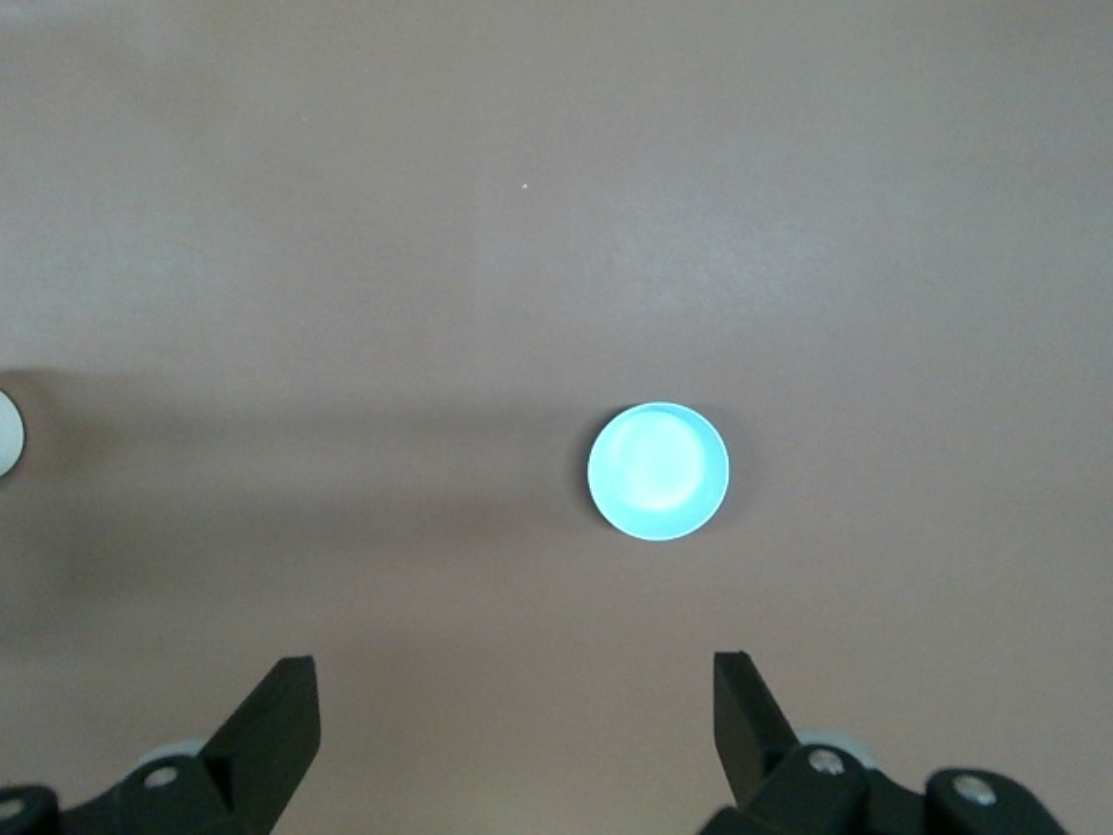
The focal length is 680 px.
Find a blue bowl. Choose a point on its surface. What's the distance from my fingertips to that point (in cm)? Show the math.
Where the fingertips would meet: at (516, 665), depth ≈ 16.4 cm
Blue bowl: at (658, 465), depth ≈ 60.8 cm
Ahead = object depth − fingertip depth = 60.8 − 16.4 = 44.4 cm
Right of the fingertips ≈ 9.8 cm
Down from the fingertips ≈ -1.9 cm
Total distance = √(ahead² + right² + down²) = √(44.4² + 9.8² + (-1.9)²) = 45.5 cm
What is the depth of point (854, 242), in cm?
58.8
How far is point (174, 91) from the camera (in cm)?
59.2
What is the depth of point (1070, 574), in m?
0.62
